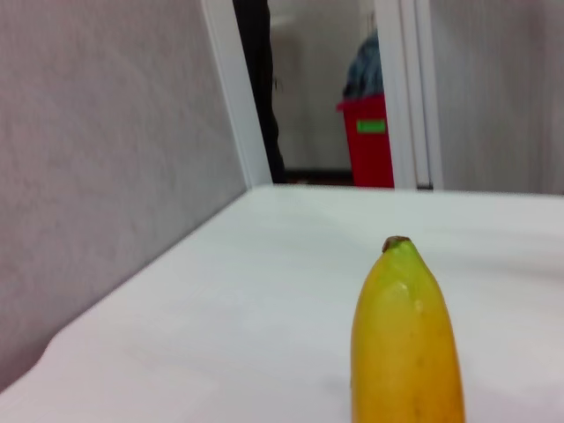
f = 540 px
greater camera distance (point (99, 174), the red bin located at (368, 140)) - The red bin located at (368, 140)
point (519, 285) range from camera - 46 centimeters
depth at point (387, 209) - 64 centimeters
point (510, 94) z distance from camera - 150 centimeters
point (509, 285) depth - 46 centimeters
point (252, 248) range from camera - 62 centimeters
